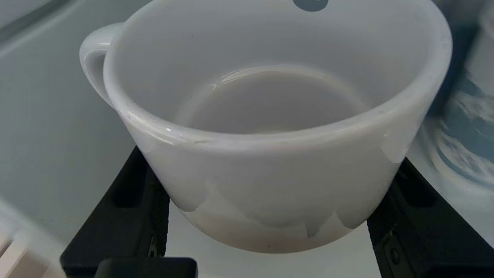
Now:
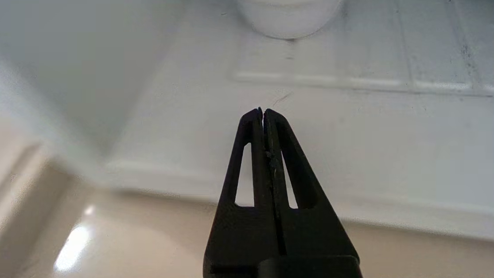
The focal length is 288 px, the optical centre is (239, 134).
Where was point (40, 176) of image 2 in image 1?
[15, 266]
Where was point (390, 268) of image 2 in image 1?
out of view
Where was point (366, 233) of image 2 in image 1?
out of view
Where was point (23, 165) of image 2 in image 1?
[0, 255]
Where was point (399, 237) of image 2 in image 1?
out of view
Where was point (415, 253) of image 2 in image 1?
out of view
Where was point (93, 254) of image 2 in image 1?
out of view
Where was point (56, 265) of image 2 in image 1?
out of view
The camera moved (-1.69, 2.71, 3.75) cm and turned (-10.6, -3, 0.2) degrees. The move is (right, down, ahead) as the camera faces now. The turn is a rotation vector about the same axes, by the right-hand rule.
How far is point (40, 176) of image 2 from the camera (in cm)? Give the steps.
Match in image 1: (15, 266)
Lens distortion: small
Corrected for the turn = (15, 266) rotated by (10.6, 3, -0.2) degrees = (51, 203)
Parallax in y = 203 − 176 = 27 px
Pixels from centre = 203 − 134 = 69 px
Depth = (focal length × move down − pixels from centre × move ahead) ÷ parallax = (288 × 2.71 − 69 × 3.75) ÷ 27 = (780.48 − 258.75) ÷ 27 = 521.73 ÷ 27 = 19.3 cm
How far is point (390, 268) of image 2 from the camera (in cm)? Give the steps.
Match in image 1: out of view, so can't triangulate
Depth by eye ≈ 15.0 cm
